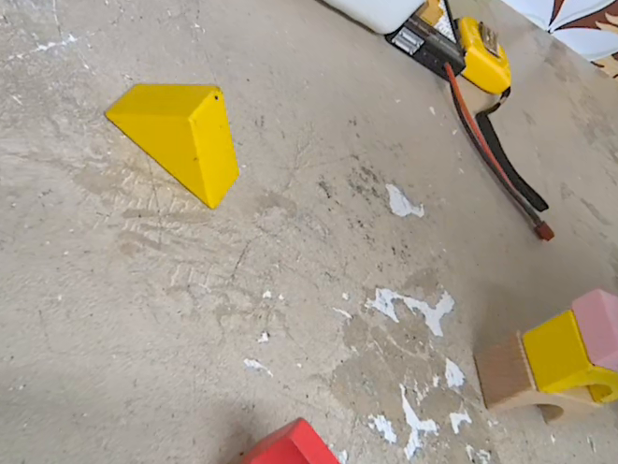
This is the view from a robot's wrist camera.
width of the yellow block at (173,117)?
approx. 5.3 cm
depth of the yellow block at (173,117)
approx. 25.0 cm
